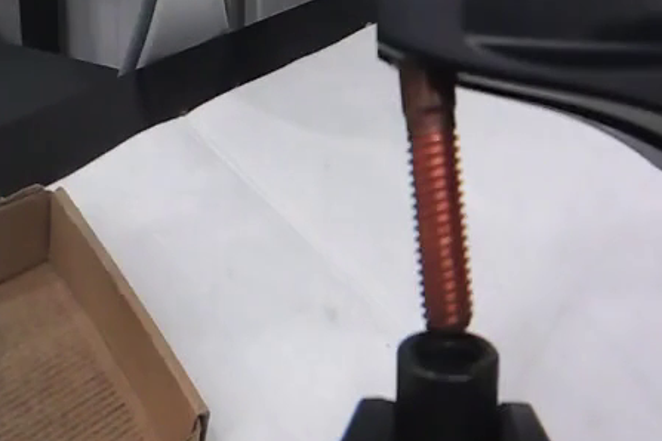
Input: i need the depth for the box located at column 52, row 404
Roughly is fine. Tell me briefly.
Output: 12 in, roughly.
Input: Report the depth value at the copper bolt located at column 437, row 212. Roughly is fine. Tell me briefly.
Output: 4 in from the camera.
